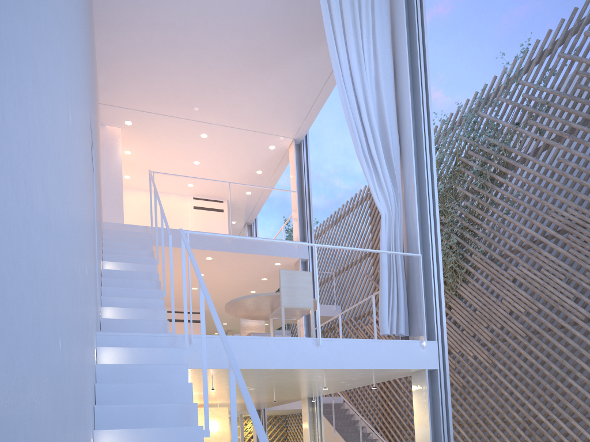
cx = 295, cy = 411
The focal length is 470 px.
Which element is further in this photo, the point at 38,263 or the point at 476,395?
the point at 476,395

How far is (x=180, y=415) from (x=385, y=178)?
78.8 inches

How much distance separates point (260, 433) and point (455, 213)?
469 centimetres

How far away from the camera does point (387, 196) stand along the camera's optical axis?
2.82m

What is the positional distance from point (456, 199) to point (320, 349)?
3430 millimetres

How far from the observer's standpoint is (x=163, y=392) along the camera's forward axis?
1879mm

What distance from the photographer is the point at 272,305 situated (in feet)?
9.86

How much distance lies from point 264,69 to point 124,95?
46.2 inches

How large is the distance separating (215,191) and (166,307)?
4.95ft

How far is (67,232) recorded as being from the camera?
96 cm

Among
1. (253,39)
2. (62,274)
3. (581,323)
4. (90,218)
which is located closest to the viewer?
(62,274)

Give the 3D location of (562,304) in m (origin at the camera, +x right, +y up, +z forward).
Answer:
(2.17, 0.87, 3.85)

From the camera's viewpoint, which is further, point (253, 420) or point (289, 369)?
point (289, 369)

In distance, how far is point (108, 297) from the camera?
2819mm

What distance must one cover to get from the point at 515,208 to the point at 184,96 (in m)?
3.01

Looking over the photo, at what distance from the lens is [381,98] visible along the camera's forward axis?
2845mm

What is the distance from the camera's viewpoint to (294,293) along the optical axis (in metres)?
2.62

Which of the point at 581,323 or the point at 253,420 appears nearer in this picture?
the point at 253,420

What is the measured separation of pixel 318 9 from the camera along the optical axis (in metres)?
3.18

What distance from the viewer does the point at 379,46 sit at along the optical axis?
113 inches

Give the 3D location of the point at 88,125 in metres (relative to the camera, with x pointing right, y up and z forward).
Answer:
(-0.86, 1.19, 1.98)

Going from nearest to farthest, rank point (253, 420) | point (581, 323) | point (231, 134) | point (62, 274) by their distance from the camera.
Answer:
point (62, 274) < point (253, 420) < point (581, 323) < point (231, 134)

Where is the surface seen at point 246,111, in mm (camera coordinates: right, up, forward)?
(-427, 2629, 4158)
